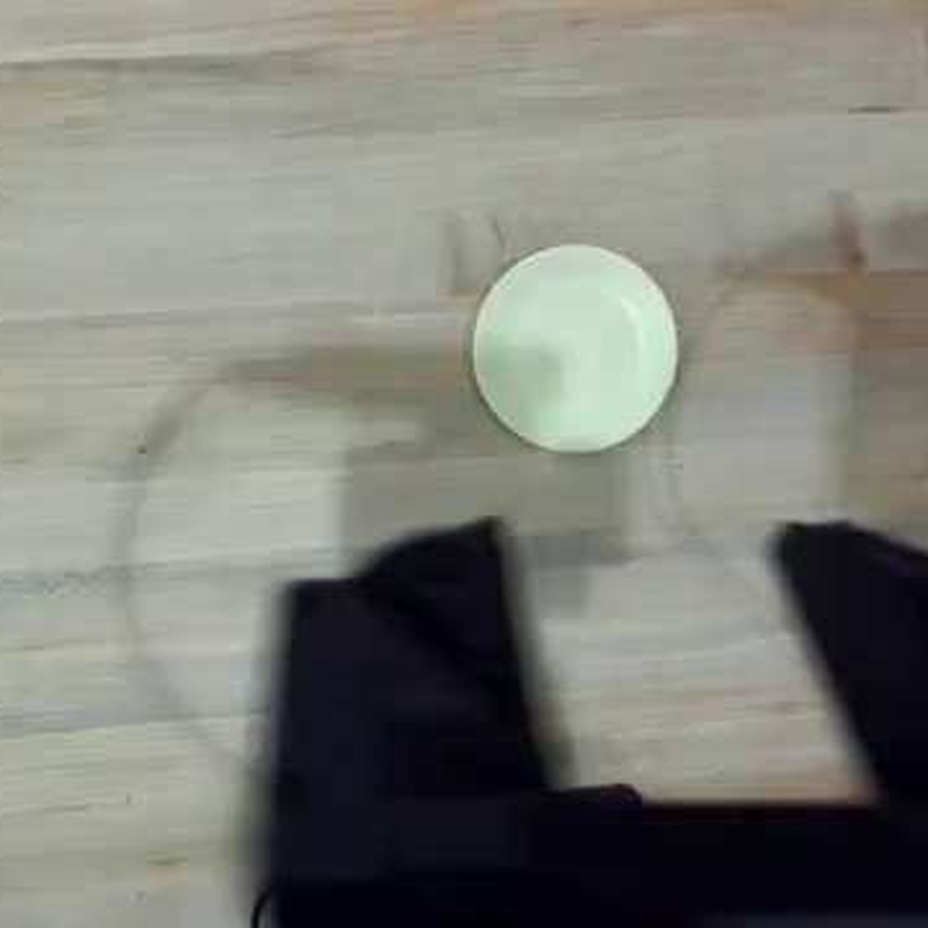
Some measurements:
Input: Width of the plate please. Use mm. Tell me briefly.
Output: To grasp the plate, the gripper must open about 118 mm.
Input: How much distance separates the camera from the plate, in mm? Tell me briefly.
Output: Along the camera's viewing axis, the plate is 528 mm out.
